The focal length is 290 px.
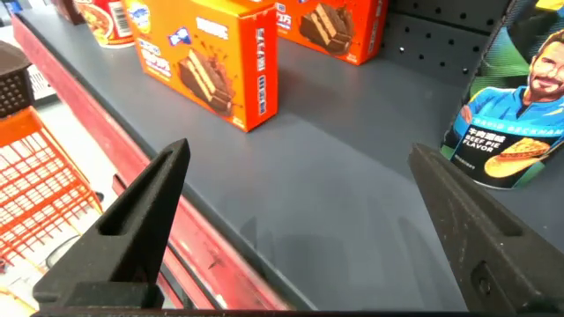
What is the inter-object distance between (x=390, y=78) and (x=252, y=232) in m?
0.259

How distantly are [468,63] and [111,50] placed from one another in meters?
0.454

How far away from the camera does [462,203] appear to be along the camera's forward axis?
8.8 centimetres

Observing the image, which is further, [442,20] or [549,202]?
[442,20]

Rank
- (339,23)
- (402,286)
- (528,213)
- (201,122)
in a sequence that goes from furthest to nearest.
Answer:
(339,23), (201,122), (528,213), (402,286)

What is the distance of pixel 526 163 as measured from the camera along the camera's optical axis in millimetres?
200

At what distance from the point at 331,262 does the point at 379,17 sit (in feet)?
0.977

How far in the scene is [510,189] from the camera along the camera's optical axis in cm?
23.5

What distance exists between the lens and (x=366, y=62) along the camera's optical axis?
0.378 metres

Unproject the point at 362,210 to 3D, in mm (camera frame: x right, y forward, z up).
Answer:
(62, 221, -41)

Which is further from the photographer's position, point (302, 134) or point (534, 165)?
point (302, 134)

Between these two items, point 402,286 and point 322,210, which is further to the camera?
point 322,210

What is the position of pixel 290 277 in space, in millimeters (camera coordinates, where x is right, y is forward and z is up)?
(5, 182, -76)

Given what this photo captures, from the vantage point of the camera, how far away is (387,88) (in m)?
0.336

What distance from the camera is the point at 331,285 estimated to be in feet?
0.589

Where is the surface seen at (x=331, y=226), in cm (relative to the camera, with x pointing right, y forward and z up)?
(3.6, 21.0, -5.0)

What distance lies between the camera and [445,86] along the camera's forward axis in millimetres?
340

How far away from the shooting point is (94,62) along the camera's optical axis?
375 mm

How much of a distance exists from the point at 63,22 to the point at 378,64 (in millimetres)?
509

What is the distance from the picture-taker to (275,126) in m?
0.287

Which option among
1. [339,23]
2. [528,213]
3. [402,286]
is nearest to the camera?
[402,286]

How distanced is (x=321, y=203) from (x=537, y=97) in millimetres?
152

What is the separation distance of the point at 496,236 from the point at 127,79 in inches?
14.93
